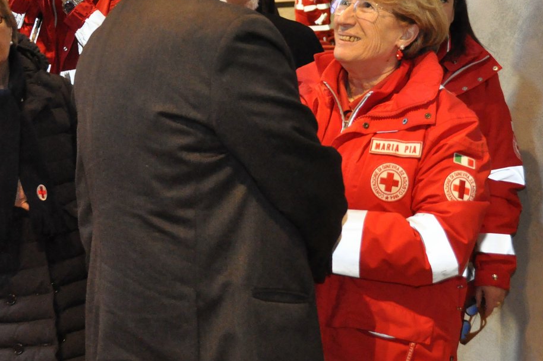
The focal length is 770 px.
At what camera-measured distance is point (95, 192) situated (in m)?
1.24

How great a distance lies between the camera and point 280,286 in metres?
1.20

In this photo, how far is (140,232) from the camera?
1.20 metres

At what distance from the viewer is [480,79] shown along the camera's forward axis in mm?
2144

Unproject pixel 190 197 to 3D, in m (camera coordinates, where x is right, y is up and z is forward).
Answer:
(-0.12, -0.03, 1.17)

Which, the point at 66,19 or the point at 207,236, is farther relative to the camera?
the point at 66,19

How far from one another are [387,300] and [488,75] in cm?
84

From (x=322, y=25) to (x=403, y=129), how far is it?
30.9 ft

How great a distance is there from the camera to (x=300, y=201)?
3.90ft

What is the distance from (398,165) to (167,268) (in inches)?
25.5

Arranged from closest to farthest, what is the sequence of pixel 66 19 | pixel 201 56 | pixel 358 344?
pixel 201 56 < pixel 358 344 < pixel 66 19

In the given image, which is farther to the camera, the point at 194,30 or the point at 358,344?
the point at 358,344

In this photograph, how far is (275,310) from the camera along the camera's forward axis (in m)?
1.19

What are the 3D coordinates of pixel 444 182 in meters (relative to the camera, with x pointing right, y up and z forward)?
(0.36, 0.00, 1.61)

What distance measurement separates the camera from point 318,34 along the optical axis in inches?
428

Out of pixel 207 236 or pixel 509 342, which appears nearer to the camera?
pixel 207 236

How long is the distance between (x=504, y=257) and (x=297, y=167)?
1.10 m

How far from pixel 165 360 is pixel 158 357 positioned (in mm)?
12

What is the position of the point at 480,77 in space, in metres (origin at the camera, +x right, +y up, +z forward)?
(0.58, 0.29, 2.15)

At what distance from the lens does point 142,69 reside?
116cm

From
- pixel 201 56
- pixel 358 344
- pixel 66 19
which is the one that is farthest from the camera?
pixel 66 19

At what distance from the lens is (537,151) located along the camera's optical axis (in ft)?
7.95
